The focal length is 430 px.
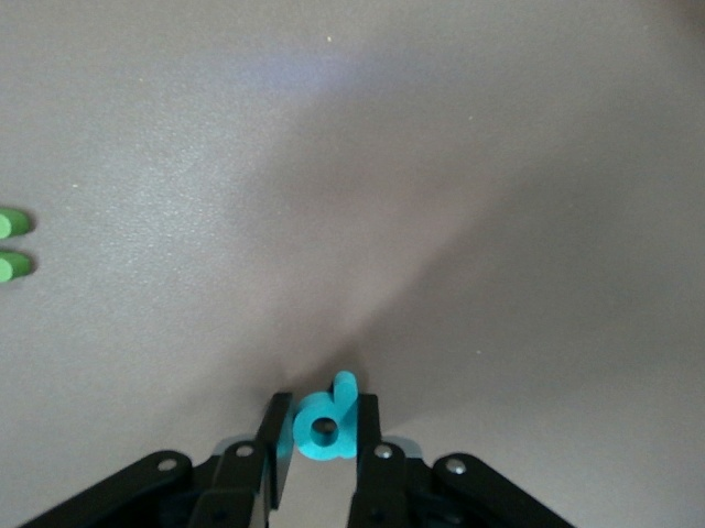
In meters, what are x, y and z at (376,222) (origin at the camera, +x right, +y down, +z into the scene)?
(0.007, -0.015, 0.147)

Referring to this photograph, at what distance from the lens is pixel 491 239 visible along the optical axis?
0.149 meters

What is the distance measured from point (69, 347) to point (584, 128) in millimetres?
195

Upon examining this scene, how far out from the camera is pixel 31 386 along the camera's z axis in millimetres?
154

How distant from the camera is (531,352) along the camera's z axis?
159 mm

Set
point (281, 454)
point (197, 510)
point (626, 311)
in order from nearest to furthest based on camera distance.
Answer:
point (197, 510), point (281, 454), point (626, 311)

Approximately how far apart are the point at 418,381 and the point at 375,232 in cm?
5.8

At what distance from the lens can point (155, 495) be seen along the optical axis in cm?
10.0

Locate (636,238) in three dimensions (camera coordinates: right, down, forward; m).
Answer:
(0.101, -0.010, 0.151)

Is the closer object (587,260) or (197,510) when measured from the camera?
(197,510)

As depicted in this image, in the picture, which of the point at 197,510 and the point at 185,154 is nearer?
the point at 197,510

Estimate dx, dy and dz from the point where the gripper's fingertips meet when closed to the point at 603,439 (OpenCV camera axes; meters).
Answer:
(0.109, 0.009, 0.004)

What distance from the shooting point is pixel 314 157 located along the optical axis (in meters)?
0.142

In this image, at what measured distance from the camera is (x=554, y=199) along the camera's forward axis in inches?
5.80

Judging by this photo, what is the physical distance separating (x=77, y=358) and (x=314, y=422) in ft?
0.291

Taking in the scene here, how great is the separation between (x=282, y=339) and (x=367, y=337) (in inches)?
1.21

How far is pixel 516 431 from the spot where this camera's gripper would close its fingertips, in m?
0.074

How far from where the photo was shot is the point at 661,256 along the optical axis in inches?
6.02

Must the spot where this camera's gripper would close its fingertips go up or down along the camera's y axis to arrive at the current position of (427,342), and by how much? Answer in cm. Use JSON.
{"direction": "up", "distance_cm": 3.2}

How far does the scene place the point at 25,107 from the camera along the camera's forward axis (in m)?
0.135

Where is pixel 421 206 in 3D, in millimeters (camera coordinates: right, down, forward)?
(23, -20, 146)

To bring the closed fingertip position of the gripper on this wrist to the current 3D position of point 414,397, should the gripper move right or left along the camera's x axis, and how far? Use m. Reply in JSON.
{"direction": "right", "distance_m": 0.033}

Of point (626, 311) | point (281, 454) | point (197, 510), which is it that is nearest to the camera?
point (197, 510)

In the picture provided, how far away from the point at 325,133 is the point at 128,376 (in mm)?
112

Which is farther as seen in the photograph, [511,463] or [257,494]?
[511,463]

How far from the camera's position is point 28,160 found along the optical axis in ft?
0.453

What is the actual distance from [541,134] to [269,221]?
0.317 feet
